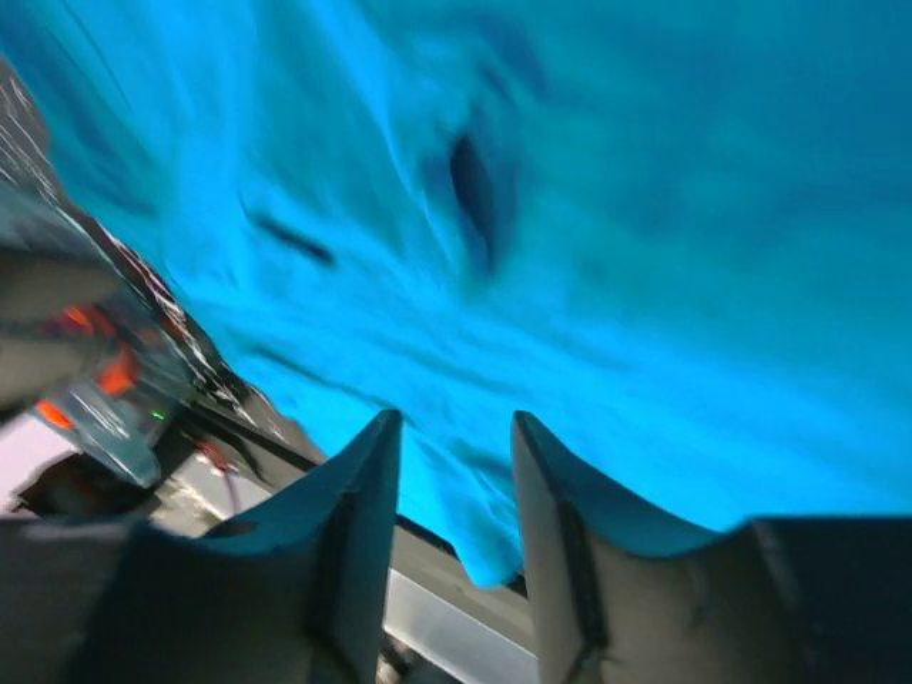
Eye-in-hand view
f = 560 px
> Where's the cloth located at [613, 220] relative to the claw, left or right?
Right
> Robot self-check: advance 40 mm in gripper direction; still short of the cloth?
No
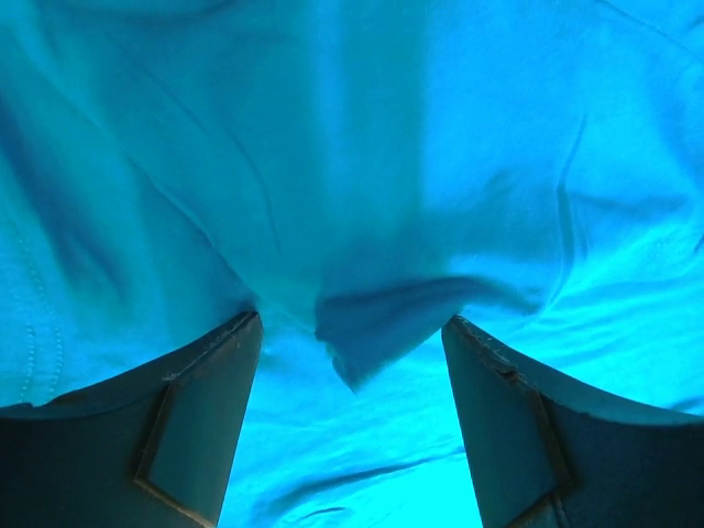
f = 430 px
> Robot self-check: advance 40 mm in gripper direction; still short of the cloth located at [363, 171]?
No
